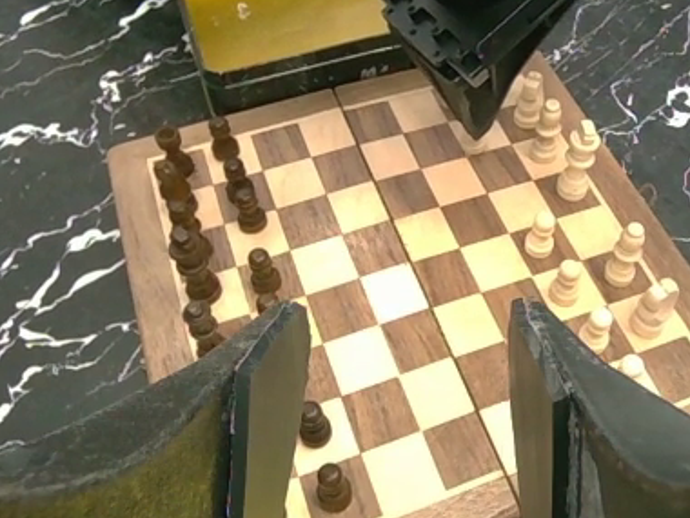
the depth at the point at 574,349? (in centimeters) ~11 cm
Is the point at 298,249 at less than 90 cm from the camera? yes
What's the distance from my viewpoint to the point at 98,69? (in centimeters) ~57 cm
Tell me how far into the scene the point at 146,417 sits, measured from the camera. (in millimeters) ~94 mm
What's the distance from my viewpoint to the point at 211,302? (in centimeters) ~42 cm
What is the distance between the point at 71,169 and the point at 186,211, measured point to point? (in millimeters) ~138 mm
